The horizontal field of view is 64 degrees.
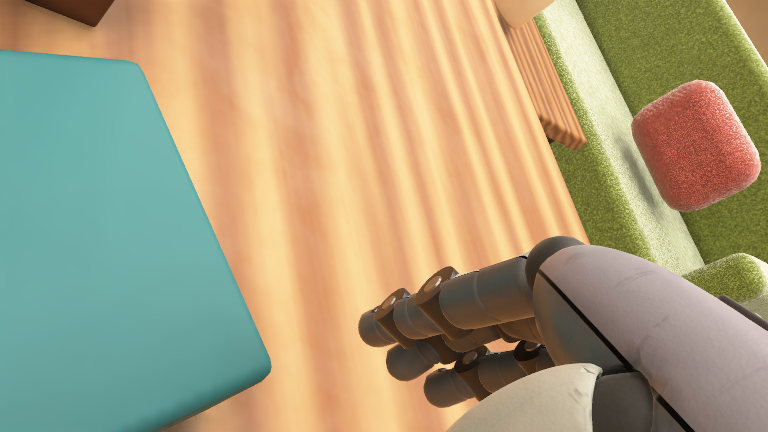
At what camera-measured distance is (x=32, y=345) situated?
0.14 m

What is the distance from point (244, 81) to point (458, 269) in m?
0.16

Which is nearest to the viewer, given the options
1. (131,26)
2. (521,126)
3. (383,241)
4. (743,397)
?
(743,397)

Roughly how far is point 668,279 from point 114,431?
12.0 centimetres

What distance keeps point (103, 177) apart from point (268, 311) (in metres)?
0.09

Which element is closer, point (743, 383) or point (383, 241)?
point (743, 383)

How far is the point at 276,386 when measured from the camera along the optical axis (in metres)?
0.23

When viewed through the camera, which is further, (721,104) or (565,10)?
(565,10)

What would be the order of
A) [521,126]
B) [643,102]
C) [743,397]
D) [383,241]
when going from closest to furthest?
1. [743,397]
2. [383,241]
3. [521,126]
4. [643,102]

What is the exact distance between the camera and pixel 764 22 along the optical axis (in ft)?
12.14

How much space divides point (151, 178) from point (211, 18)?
0.15m

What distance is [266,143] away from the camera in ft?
0.94

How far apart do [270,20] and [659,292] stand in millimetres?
292

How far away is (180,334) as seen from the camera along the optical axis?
0.16 metres

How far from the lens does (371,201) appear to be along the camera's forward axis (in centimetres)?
32.5

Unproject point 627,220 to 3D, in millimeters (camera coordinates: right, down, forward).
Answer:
(763, 14, 1944)

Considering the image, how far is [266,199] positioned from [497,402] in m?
0.20

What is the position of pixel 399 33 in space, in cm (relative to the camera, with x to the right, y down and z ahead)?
(1.1, -13.2, 44.9)

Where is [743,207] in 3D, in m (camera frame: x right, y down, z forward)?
(1.311, -0.031, 2.261)

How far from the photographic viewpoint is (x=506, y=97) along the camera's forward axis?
0.55 metres

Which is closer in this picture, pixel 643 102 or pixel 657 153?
pixel 657 153

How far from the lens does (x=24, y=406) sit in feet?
0.42

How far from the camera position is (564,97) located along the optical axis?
1.79 m
